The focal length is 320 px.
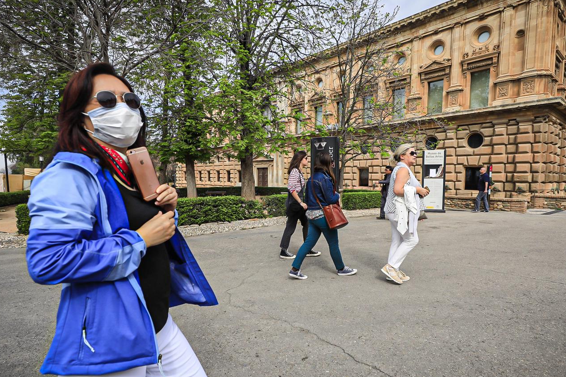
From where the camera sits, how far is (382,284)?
458 cm

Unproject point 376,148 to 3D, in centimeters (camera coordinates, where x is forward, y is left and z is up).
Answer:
(2461, -709, 301)

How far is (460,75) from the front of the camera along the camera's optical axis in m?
22.0

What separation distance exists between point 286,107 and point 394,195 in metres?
22.9

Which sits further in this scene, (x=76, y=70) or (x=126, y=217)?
(x=76, y=70)

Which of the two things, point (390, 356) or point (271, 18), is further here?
point (271, 18)

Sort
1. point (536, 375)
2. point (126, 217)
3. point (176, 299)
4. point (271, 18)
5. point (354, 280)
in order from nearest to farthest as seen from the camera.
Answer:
point (126, 217) → point (176, 299) → point (536, 375) → point (354, 280) → point (271, 18)

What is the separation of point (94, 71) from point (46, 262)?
815mm

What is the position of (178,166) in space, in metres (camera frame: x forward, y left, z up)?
(45.67, 14.64, 3.00)

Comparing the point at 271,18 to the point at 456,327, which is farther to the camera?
the point at 271,18

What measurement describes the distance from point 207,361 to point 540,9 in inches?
995

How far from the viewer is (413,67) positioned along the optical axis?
78.7 feet

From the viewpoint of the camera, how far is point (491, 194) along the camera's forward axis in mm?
19587

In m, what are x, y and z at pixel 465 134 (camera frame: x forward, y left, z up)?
(21.70, -12.21, 3.55)

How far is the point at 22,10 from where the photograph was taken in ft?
31.2

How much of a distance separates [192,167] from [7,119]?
14.9 metres

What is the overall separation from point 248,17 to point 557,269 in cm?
1263

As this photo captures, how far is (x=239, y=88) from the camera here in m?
11.4

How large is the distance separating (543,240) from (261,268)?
690cm

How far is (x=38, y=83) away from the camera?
1262cm

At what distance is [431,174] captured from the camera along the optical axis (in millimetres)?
11580

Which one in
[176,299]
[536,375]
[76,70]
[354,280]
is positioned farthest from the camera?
[76,70]

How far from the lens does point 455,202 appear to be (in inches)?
691
